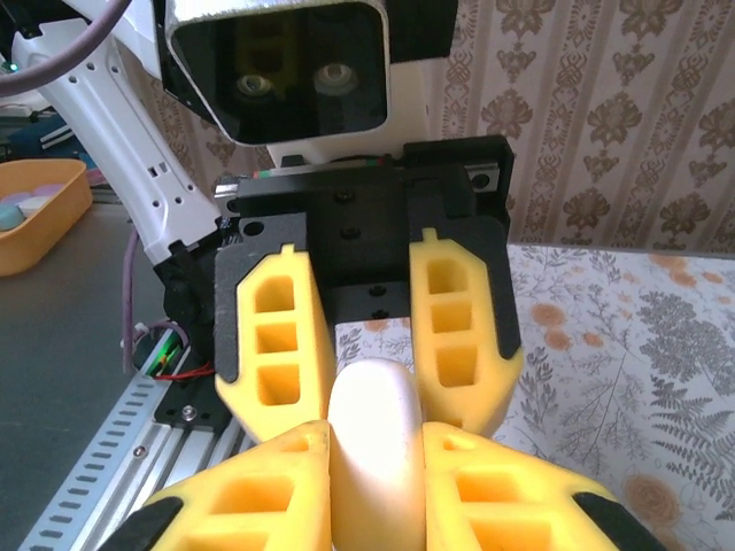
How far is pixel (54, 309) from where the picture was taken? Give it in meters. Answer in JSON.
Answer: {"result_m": 0.552}
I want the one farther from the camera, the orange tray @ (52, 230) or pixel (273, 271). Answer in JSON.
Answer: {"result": "orange tray @ (52, 230)"}
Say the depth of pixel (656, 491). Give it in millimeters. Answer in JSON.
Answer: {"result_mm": 362}
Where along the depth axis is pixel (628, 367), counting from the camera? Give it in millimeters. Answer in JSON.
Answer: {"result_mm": 463}
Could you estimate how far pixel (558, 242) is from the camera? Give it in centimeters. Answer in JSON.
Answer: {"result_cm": 72.4}
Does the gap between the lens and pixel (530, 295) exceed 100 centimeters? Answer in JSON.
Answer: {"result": false}
